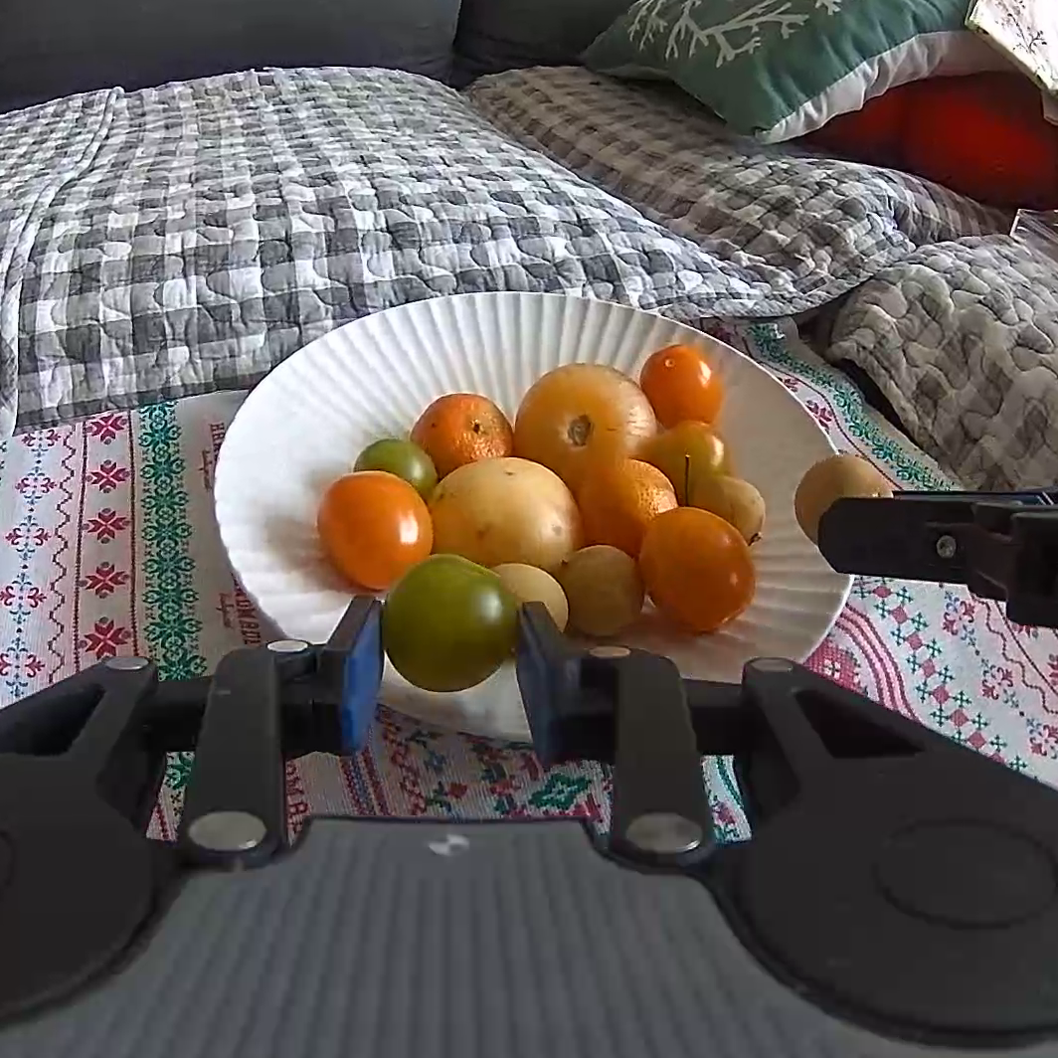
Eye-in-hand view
<question>If you average the pixel positions of the small brown round fruit near (836,476) and the small round green tomato near (449,619), is the result to the right or left of the small brown round fruit near (836,476)?</question>
<answer>Left</answer>
<question>Would a person facing the camera need to reach to their left to get the white ribbed plate near (350,391)?</question>
<answer>No</answer>
<question>To push the small brown round fruit near (836,476) off the farther of the photo's left and right edges, which side of it do I poke, right or left?</question>
<answer>Right</answer>
<question>With the gripper at the image centre, which of its sides is more likely to bump the white ribbed plate near (350,391), right or left?</question>
<answer>Left</answer>
